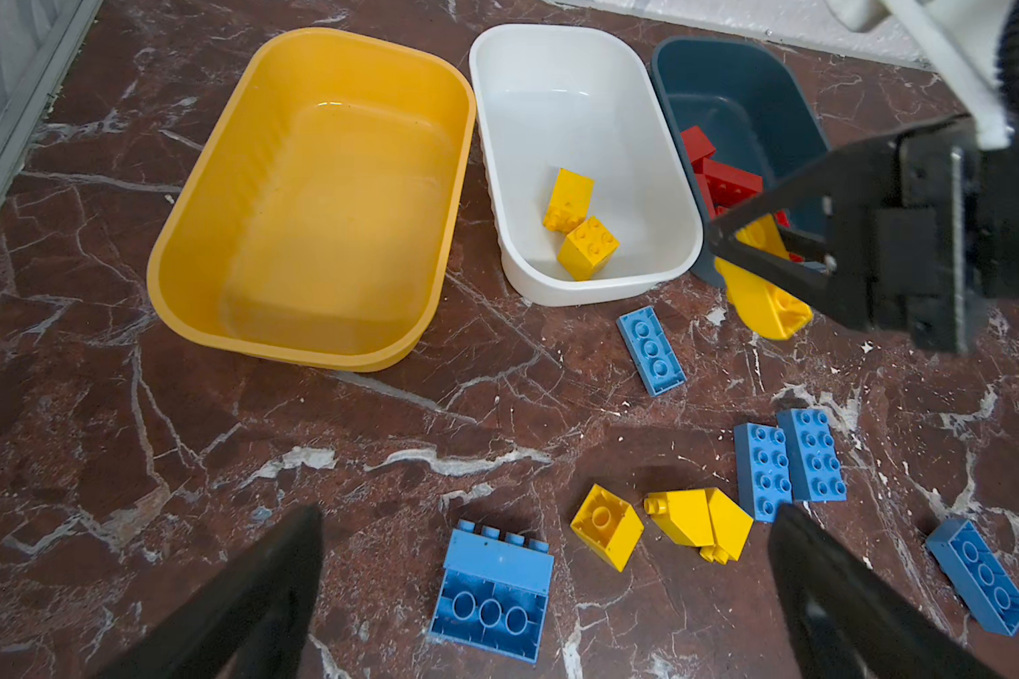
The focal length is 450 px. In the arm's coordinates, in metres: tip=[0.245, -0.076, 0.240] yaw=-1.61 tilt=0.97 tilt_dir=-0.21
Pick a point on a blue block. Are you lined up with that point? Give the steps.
Blue block: at (492, 600)
Spot straight below the gripper: (463, 532)
Error right in the picture ≈ 0.020 m
Error up in the picture ≈ -0.033 m
Picture right, in the arm's axes = (cos(yaw), sin(yaw)) = (cos(-1.61), sin(-1.61)) = (-0.039, -0.999)
Picture up, in the arm's axes = (-sin(yaw), cos(yaw)) = (0.999, -0.039)
Move = error right × picture right + error up × picture up = 0.020 × (-0.039, -0.999) + (-0.033) × (0.999, -0.039) = (-0.034, -0.019) m
New position = tip + move = (0.245, -0.076) + (-0.034, -0.019) = (0.211, -0.095) m
Length of the move = √((-0.034)² + (-0.019)²) = 0.039 m
Lined up (within 0.02 m)? 0.039 ≥ 0.02, so no
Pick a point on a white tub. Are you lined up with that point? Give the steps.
White tub: at (572, 105)
Spot straight below the gripper: (463, 532)
Error right in the picture ≈ 0.087 m
Error up in the picture ≈ 0.363 m
Picture right, in the arm's axes = (cos(yaw), sin(yaw)) = (cos(-1.61), sin(-1.61)) = (-0.039, -0.999)
Picture up, in the arm's axes = (-sin(yaw), cos(yaw)) = (0.999, -0.039)
Move = error right × picture right + error up × picture up = 0.087 × (-0.039, -0.999) + 0.363 × (0.999, -0.039) = (0.359, -0.101) m
New position = tip + move = (0.245, -0.076) + (0.359, -0.101) = (0.604, -0.177) m
Length of the move = √(0.359² + (-0.101)²) = 0.373 m
Lined up (within 0.02 m)? 0.373 ≥ 0.02, so no
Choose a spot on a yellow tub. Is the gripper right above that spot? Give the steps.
Yellow tub: at (321, 195)
Spot straight below the gripper: (463, 532)
Error right in the picture ≈ -0.127 m
Error up in the picture ≈ 0.226 m
Picture right, in the arm's axes = (cos(yaw), sin(yaw)) = (cos(-1.61), sin(-1.61)) = (-0.039, -0.999)
Picture up, in the arm's axes = (-sin(yaw), cos(yaw)) = (0.999, -0.039)
Move = error right × picture right + error up × picture up = -0.127 × (-0.039, -0.999) + 0.226 × (0.999, -0.039) = (0.231, 0.118) m
New position = tip + move = (0.245, -0.076) + (0.231, 0.118) = (0.476, 0.042) m
Length of the move = √(0.231² + 0.118²) = 0.259 m
Lined up (within 0.02 m)? 0.259 ≥ 0.02, so no
